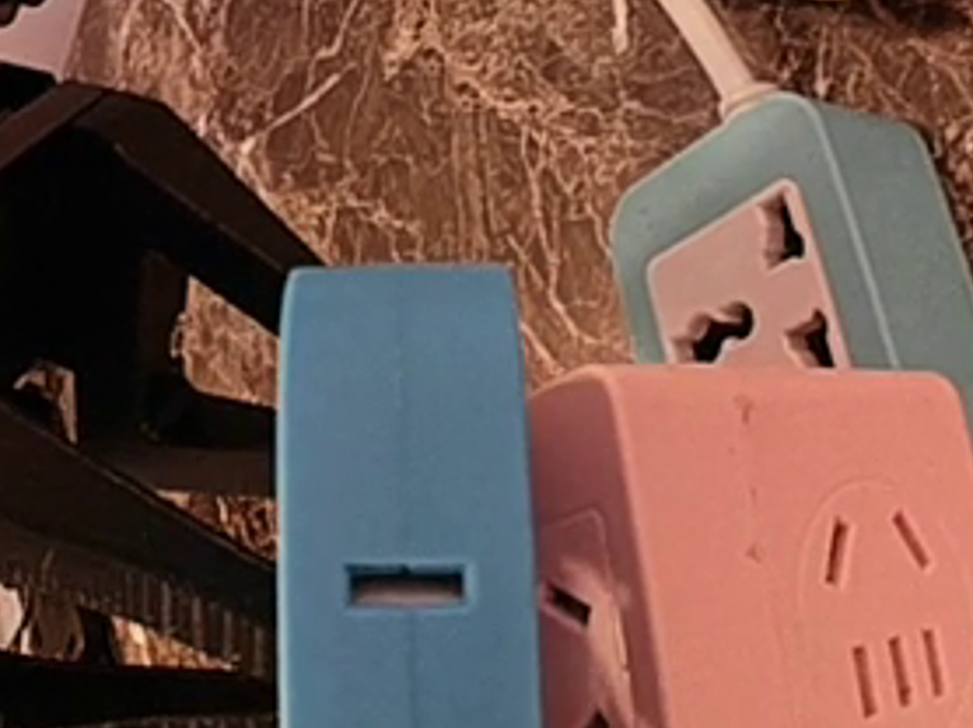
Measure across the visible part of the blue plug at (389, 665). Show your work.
Actual size ≈ 1.7 cm
Edge pixels: (281, 668), (537, 662)
Apparent size = sqrt((537 - 281)^2 + (668 - 662)^2) = 256 px
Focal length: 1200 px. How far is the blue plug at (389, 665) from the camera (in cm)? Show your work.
Distance from the camera = focal length * actual size / apparent size = 1200 * 1.7 / 256 = 8.0 cm
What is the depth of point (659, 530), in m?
0.107
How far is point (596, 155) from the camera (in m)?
0.256
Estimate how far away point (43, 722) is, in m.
0.134
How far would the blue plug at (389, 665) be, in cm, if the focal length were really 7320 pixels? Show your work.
Distance from the camera = focal length * actual size / apparent size = 7320 * 1.7 / 256 = 48.6 cm
